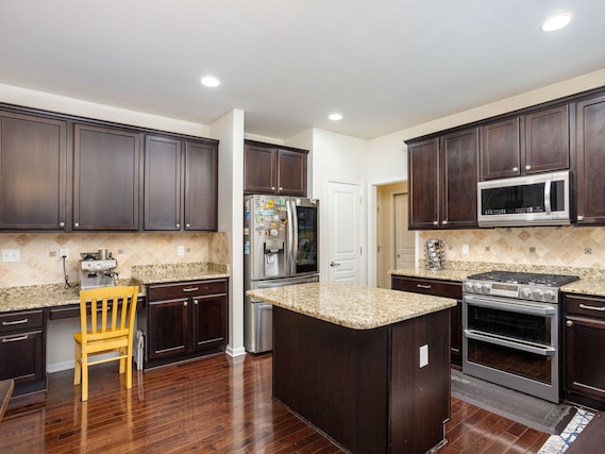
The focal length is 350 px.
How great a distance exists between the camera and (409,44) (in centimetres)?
260

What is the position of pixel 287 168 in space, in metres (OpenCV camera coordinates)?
(-0.19, -0.76, 4.60)

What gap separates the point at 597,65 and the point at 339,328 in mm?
3074

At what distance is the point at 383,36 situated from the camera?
8.23 feet

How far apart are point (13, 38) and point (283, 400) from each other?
3.32m

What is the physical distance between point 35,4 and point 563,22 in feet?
11.0

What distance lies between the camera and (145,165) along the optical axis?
12.7 ft

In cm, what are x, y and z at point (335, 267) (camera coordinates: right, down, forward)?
(47, 56, 491)

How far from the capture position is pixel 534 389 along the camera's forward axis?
282 centimetres

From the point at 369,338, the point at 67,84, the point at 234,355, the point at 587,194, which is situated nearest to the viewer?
the point at 369,338

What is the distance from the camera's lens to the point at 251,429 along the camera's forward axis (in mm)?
2501

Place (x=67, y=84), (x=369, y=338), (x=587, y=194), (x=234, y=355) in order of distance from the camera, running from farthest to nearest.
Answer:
(x=234, y=355) → (x=67, y=84) → (x=587, y=194) → (x=369, y=338)

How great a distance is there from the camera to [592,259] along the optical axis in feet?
10.0

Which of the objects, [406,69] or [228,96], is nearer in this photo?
[406,69]

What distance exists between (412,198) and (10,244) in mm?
4227

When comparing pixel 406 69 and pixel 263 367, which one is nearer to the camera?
pixel 406 69

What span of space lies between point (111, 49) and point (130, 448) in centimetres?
282

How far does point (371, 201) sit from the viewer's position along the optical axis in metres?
5.28

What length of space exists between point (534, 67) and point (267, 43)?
2.25 metres

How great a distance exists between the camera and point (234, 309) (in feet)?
13.2

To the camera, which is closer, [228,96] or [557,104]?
[557,104]

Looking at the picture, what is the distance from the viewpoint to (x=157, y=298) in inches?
144

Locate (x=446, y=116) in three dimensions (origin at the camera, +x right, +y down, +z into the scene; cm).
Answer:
(175, -134, 420)
